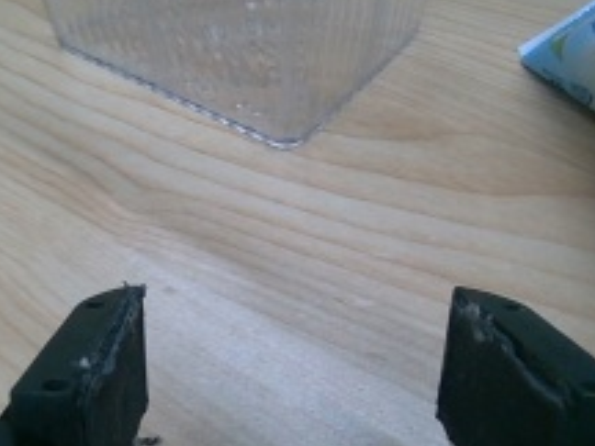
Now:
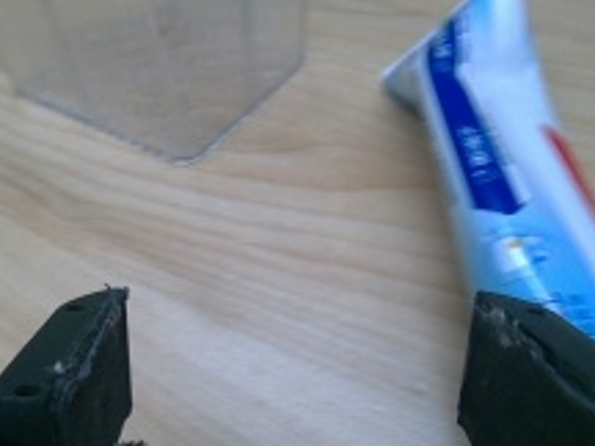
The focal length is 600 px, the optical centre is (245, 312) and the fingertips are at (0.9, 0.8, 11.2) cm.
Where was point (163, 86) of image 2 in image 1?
[254, 48]
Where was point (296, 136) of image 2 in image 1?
[423, 120]
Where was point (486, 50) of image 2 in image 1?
out of view
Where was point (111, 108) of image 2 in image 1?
[185, 71]
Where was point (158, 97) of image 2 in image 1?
[247, 62]
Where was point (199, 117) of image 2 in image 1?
[304, 89]
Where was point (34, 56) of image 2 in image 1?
out of view
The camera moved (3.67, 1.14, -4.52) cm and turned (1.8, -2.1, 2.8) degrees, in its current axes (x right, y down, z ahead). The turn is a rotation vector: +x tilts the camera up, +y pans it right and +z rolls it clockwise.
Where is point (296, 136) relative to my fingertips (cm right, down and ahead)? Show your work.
In image 1: (423, 120)
Lens distortion: small
Corrected for the turn = (423, 120) rotated by (-1.8, 2.1, -2.8) degrees = (436, 130)
Disparity in x = 436 - 296 = 140 px
Pixels from centre = 436 - 245 = 191 px
Depth = (focal length * move right - pixels from centre * move ahead) / disparity = (600 * 3.67 - 191 * (-4.52)) / 140 = (2202 - (-863.32)) / 140 = 3065.32 / 140 = 21.9 cm
Right of the camera = (x - centre x) * depth / focal length = (296 - 245) * 21.9 / 600 = 1.9 cm
Down from the camera = (y - centre y) * depth / focal length = (136 - 312) * 21.9 / 600 = -6.4 cm
Offset = (right, down, depth) - fingertips = (1.9, -6.4, 21.9) - (0.9, 0.8, 11.2) = (1.0, -7.2, 10.7) cm
Between the fingers? no
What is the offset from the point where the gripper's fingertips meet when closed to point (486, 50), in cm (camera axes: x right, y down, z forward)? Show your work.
In image 1: out of view, so can't triangulate
Estimated depth ~ 18.1 cm
Right of the camera = (x - centre x) * depth / focal length = (486 - 245) * 18.1 / 600 = 7.3 cm
Down from the camera = (y - centre y) * depth / focal length = (50 - 312) * 18.1 / 600 = -7.9 cm
Offset = (right, down, depth) - fingertips = (7.3, -7.9, 18.1) - (0.9, 0.8, 11.2) = (6.4, -8.7, 6.9) cm
Between the fingers? no
